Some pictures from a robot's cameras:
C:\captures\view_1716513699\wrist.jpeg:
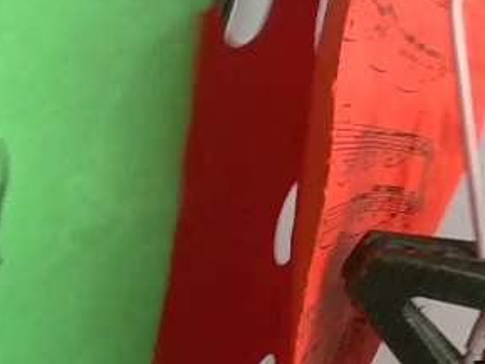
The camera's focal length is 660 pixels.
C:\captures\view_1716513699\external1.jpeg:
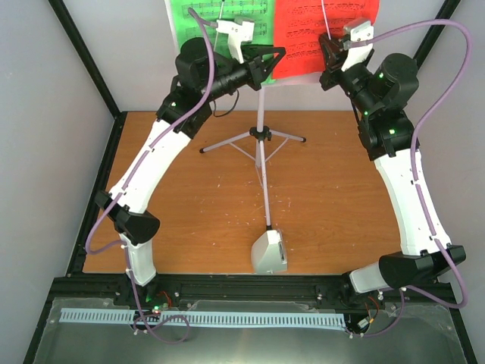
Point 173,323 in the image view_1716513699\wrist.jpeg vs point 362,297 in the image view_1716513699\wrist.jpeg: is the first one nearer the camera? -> Yes.
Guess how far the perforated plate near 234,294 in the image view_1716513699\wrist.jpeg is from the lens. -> 118 millimeters.
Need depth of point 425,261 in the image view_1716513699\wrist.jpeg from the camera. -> 149 millimeters.
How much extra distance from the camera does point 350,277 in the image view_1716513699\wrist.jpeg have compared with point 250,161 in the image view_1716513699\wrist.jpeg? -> 40 millimeters.
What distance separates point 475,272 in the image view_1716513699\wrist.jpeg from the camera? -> 147 millimeters.
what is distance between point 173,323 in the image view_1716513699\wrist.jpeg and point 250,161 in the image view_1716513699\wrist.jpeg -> 30 millimeters.
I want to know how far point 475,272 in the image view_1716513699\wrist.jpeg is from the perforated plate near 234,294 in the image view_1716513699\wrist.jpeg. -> 62 millimeters.
